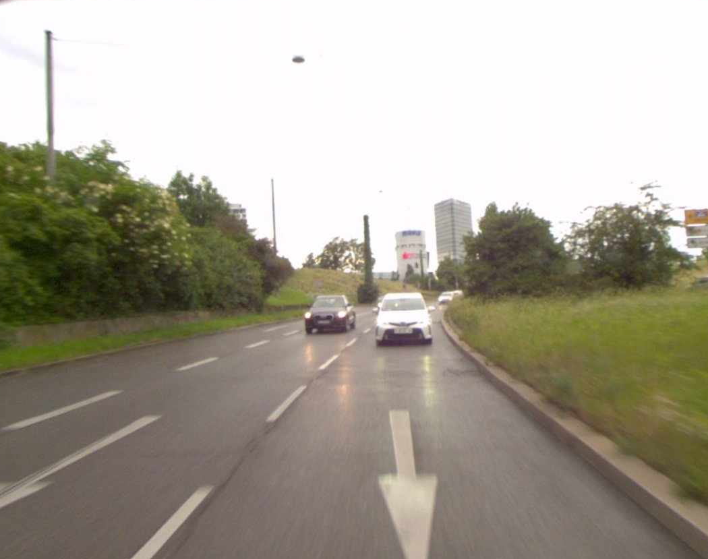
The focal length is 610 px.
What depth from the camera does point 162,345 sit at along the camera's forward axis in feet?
69.4

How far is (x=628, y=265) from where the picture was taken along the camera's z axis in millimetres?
25510

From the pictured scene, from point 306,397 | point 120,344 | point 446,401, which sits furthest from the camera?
point 120,344

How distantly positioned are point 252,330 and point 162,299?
446 centimetres

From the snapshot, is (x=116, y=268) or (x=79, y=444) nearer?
(x=79, y=444)

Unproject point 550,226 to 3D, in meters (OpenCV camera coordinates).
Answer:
(8.76, -2.31, 26.89)

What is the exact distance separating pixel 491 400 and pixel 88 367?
11259 millimetres

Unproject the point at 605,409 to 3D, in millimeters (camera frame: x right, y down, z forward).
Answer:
(2975, 1541, 7055)

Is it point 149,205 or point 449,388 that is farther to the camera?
point 149,205

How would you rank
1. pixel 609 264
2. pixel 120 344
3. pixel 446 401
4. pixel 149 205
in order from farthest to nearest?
pixel 609 264 > pixel 149 205 > pixel 120 344 > pixel 446 401

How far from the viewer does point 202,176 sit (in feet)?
182

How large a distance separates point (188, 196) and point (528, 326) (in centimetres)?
4440

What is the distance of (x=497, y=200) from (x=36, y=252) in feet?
179

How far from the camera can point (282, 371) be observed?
13841 millimetres

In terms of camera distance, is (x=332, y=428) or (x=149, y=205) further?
(x=149, y=205)

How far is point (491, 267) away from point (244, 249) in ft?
62.1

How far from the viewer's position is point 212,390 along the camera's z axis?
1124 centimetres

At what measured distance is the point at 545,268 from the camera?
27.2 m

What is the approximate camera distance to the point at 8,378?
13111 millimetres

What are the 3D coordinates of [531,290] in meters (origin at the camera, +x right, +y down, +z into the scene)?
(7.65, 0.50, 25.89)

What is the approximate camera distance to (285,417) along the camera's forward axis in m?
8.61

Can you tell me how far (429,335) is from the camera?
1982 centimetres

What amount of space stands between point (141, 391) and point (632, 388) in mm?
8516
